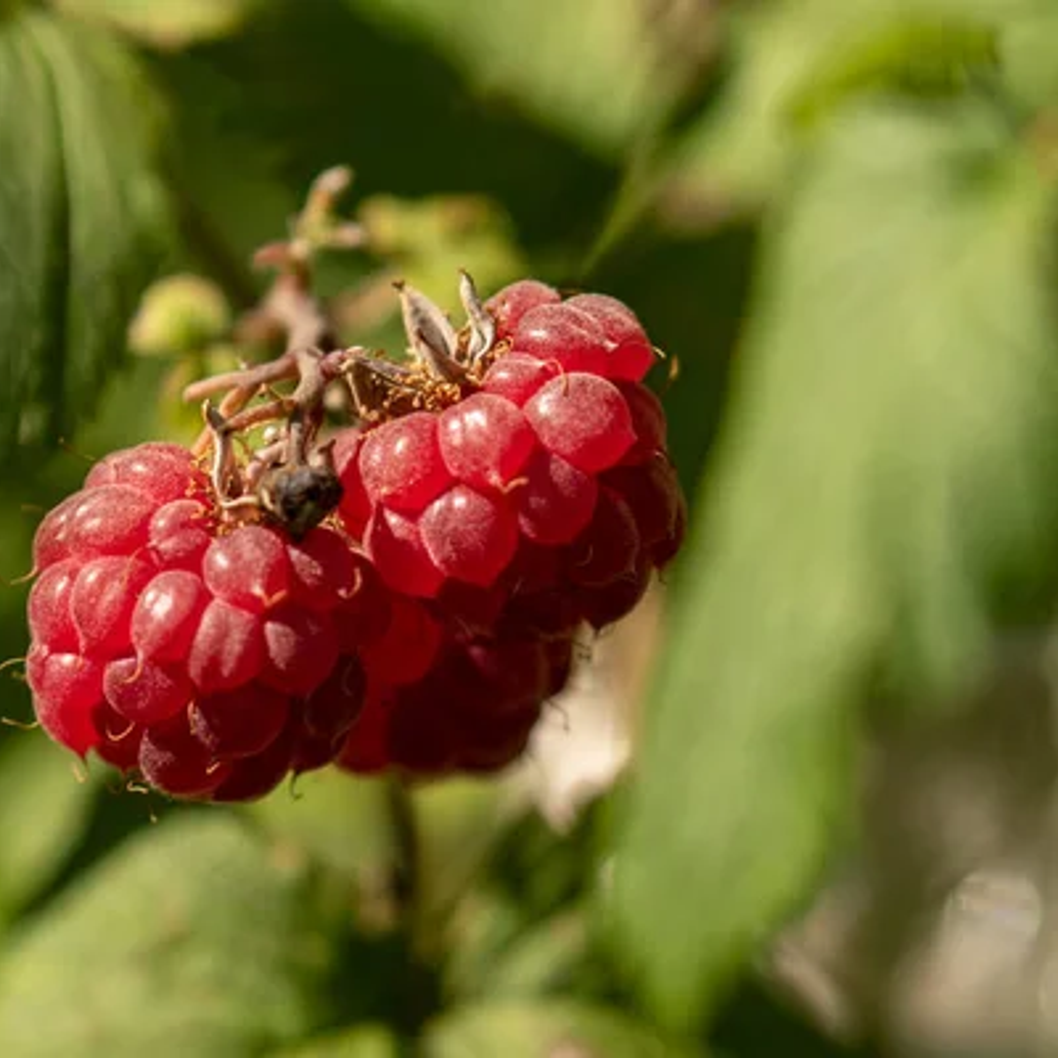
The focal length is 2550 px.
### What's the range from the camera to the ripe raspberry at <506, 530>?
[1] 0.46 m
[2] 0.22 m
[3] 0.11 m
[3]

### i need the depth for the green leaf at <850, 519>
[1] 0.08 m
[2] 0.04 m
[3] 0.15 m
[3]

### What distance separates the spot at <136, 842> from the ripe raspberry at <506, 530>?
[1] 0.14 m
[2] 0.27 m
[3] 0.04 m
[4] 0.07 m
[4]

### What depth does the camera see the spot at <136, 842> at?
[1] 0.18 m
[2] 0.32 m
[1]

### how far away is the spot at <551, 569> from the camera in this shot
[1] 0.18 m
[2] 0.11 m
[2]

